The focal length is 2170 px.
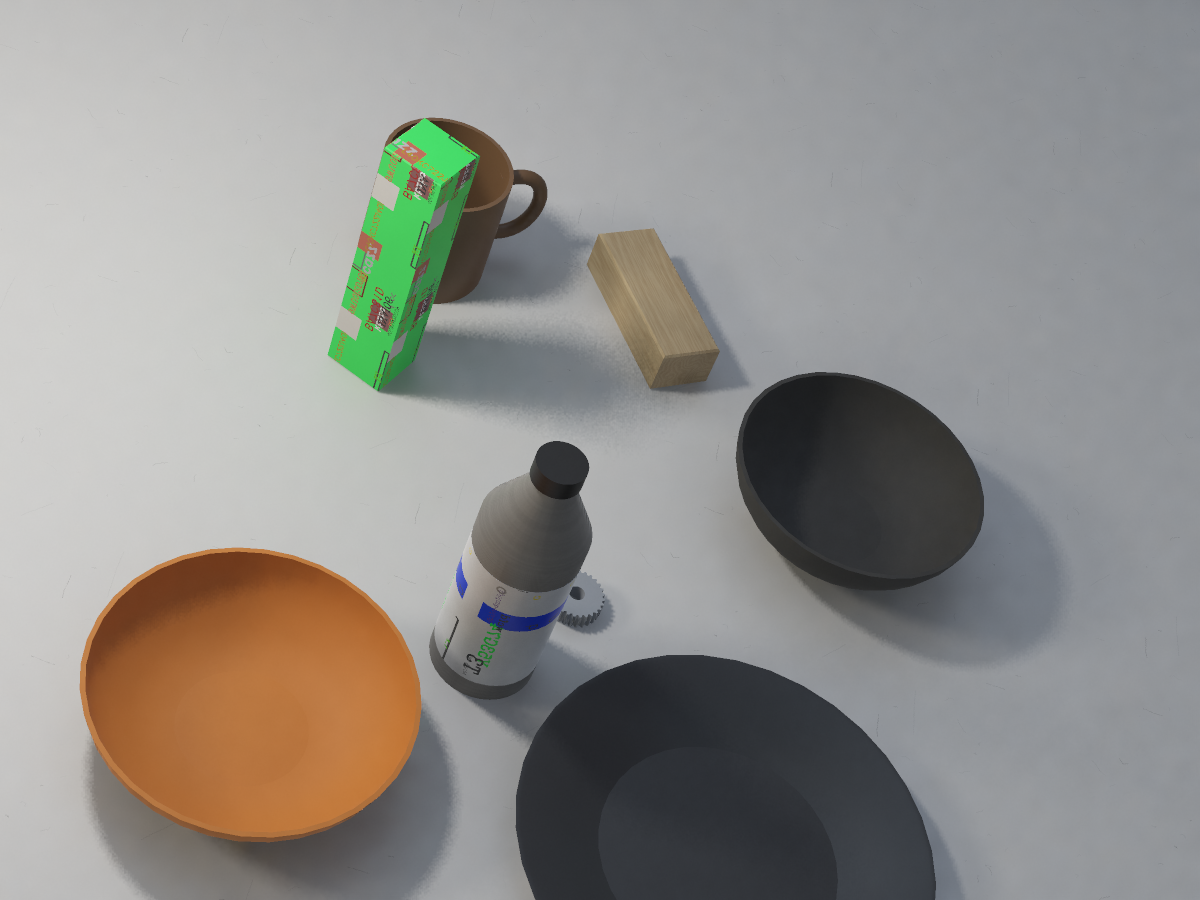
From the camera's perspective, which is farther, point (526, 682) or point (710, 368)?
point (710, 368)

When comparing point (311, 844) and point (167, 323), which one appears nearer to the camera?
point (311, 844)

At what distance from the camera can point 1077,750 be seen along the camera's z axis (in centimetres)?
138.4

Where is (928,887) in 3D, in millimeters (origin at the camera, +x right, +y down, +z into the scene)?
(191, 254, 1259)

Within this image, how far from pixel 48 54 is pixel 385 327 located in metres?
0.358

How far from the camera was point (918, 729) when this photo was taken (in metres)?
1.359

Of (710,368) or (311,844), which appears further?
(710,368)

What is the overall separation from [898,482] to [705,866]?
1.125ft

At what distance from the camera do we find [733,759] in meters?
1.300

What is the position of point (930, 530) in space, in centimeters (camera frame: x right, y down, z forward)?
(22.0, 5.4, 144.4)

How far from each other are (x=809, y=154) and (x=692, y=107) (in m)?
0.098

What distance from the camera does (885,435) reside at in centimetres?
147.5

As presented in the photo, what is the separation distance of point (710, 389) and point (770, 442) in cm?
7.0

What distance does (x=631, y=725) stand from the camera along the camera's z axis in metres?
1.288

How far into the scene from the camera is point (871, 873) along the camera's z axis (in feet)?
4.162

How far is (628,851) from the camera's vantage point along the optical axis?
123.9 centimetres

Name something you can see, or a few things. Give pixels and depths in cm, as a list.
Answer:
- bowl [857,482]: 147.2 cm
- bottle [514,577]: 119.3 cm

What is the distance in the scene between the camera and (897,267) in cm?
163.3
